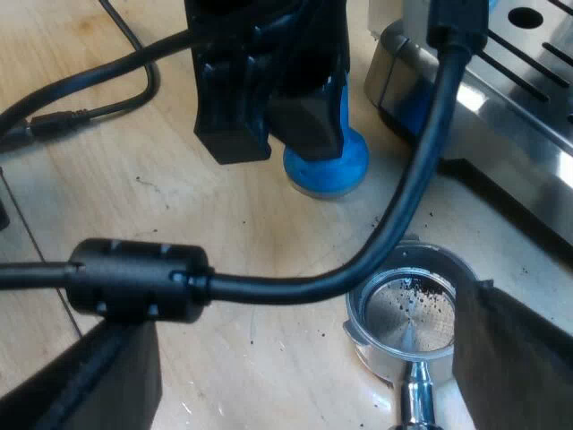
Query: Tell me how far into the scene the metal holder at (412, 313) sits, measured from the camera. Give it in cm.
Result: 26.9cm.
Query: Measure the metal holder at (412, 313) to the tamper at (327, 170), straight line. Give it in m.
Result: 0.091m.
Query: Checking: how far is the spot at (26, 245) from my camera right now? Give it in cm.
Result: 31.6cm.
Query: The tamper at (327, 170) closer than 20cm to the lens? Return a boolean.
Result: False
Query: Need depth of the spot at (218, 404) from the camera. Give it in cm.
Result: 25.8cm.
